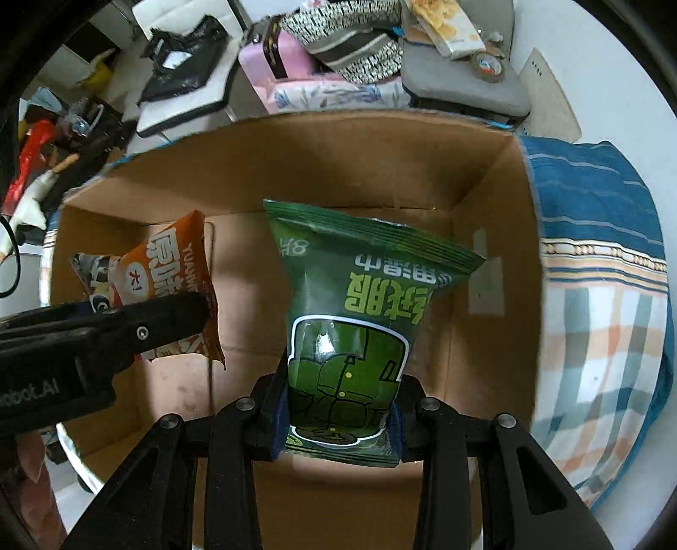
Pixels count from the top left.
Q1. The green snack bag @ 350,330 closer than the spot at pixel 441,98?
A1. Yes

Q2. For this image, determine the depth of the orange bag @ 169,270. Reply in plain English.
A2. Depth: 9.6 centimetres.

Q3. what's the real distance the orange bag @ 169,270 to the green snack bag @ 350,330
Reply in plain English.
A3. It comes to 8.0 centimetres.

Q4. Depth to the spot at pixel 317,158, please. Reply in plain English.
A4. The camera is 11.4 centimetres from the spot at pixel 317,158.

Q5. Does the spot at pixel 507,392 sit beyond the 4 centimetres mark from the camera?
A5. Yes

Q6. Depth of the spot at pixel 366,378 from the viewer? Reply in plain English.
A6. Roughly 8.4 centimetres from the viewpoint.

Q7. does the spot at pixel 527,347 exceed 4 centimetres in distance from the camera
A7. Yes

